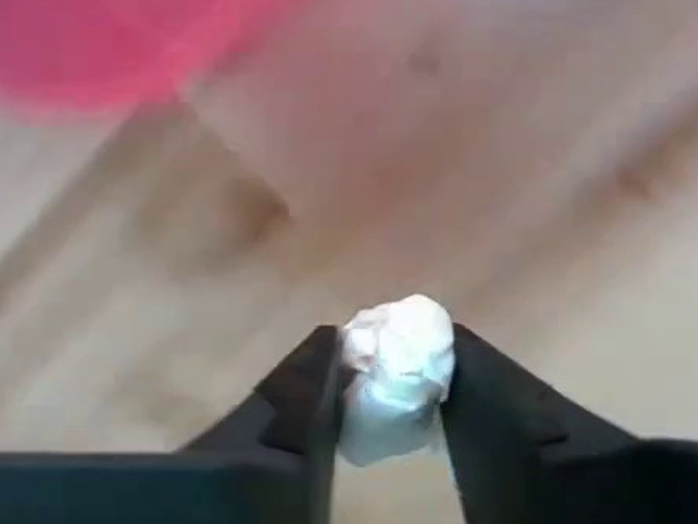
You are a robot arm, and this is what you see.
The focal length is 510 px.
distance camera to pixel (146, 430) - 149 mm
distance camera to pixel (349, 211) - 131 mm
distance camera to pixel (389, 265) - 137 mm
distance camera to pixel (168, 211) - 129 mm
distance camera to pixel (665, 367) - 152 mm
